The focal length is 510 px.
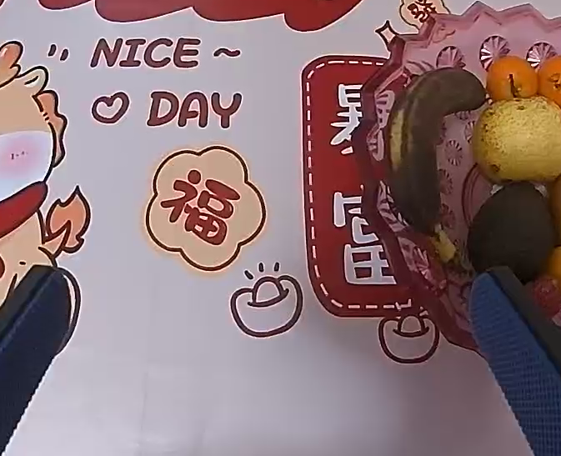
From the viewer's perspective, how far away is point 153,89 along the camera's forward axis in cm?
38.1

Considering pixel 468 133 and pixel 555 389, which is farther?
pixel 468 133

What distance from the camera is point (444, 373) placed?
30.7 centimetres

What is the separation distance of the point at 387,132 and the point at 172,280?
16.3 cm

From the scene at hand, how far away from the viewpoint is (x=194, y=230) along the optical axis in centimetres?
33.9

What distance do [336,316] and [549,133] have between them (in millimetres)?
181

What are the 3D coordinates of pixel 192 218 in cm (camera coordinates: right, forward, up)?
(-5.9, 34.3, 0.6)

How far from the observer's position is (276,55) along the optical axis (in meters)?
0.396

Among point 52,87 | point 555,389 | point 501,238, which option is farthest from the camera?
point 52,87

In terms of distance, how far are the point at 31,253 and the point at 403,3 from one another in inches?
14.81

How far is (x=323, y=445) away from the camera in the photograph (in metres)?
0.290

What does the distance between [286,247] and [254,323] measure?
5.5 cm

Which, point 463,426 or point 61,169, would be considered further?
point 61,169

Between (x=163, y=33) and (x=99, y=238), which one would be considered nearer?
(x=99, y=238)

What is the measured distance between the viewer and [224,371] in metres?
0.306

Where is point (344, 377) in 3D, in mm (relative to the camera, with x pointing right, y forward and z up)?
(39, 306, -93)

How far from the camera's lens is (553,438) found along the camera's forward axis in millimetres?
75

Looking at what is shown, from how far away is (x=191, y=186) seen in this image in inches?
13.83

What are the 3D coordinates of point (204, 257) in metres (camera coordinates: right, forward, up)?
(-0.049, 0.332, -0.020)

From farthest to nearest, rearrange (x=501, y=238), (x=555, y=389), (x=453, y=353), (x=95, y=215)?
(x=95, y=215), (x=453, y=353), (x=501, y=238), (x=555, y=389)

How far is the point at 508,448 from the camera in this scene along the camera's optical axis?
0.287 m

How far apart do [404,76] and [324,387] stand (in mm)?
200

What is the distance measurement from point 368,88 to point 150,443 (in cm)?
25.5
